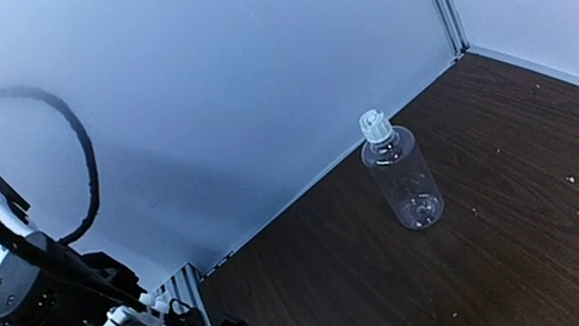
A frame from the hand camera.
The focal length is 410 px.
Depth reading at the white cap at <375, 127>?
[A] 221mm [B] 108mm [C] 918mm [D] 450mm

D

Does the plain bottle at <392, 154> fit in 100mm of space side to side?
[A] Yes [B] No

A

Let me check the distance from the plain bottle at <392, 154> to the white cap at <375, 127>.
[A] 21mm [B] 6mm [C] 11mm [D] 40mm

D

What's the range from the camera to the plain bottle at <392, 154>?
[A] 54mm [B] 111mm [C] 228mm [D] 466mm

D

